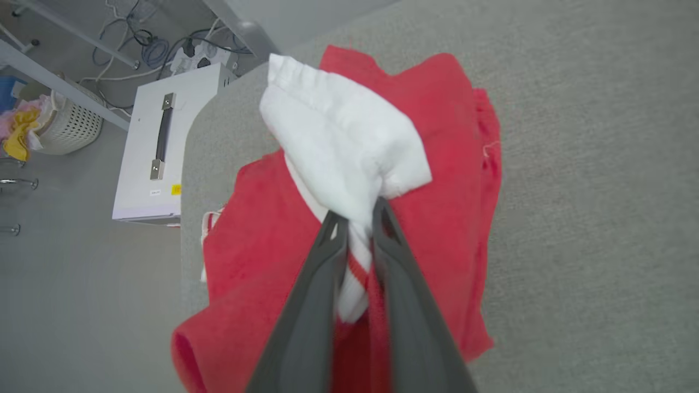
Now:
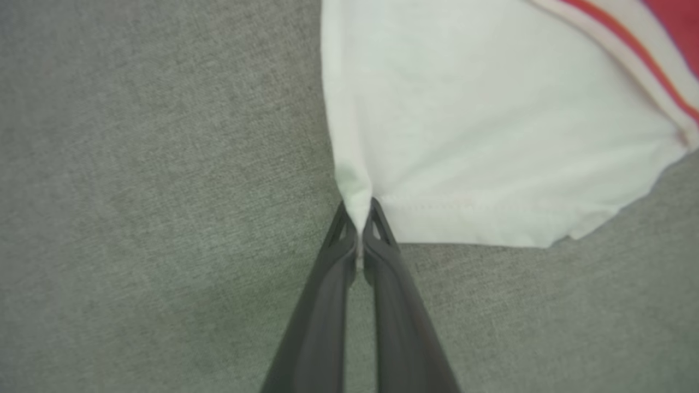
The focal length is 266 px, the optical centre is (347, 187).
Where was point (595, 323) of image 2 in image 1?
out of view
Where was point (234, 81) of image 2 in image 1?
[507, 316]
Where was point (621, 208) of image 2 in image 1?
out of view
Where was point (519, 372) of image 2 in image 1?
out of view
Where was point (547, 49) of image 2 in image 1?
out of view
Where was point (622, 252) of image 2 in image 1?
out of view
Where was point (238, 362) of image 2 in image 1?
out of view
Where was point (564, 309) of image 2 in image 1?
out of view
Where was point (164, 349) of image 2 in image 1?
out of view
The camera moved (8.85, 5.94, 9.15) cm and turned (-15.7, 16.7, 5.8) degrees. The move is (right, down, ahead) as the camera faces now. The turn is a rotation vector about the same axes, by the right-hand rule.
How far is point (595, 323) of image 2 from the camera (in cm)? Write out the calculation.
Match in image 1: out of view, so can't triangulate
Depth ≈ 10.7 cm
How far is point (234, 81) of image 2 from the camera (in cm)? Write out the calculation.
Match in image 1: (507, 316)
Lens distortion: small
Corrected for the turn = (507, 316) rotated by (15.7, -16.7, -5.8) degrees = (414, 215)
Parallax in x = 414 - 234 = 180 px
Pixels from centre = 414 - 347 = 67 px
Depth = (focal length × move right - pixels from centre × move ahead) / parallax = (266 × 8.85 - 67 × 9.15) / 180 = (2354.1 - 613.05) / 180 = 1741.05 / 180 = 9.7 cm
